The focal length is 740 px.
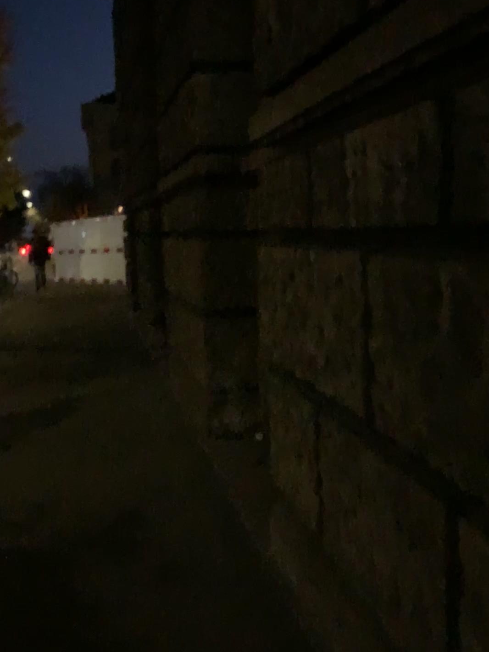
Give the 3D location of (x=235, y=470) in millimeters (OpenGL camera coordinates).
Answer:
(-48, -790, -4054)

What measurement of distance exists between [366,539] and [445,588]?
48cm

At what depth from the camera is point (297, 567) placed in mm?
2706

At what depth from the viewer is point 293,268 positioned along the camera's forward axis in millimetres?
2591

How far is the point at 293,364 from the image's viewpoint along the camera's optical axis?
8.61 ft

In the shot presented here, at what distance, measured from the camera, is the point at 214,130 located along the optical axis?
4.47m

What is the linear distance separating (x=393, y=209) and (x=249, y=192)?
2681mm

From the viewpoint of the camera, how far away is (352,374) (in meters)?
2.05

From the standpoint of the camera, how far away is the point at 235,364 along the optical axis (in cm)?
481

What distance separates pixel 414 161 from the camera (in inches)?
61.8

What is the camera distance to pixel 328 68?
1852 mm

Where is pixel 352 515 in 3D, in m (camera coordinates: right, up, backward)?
(0.31, -0.54, -2.11)

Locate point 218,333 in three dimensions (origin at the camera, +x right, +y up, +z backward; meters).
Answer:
(-0.17, -0.05, -4.81)

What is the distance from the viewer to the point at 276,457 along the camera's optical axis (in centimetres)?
287

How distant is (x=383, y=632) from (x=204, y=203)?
124 inches
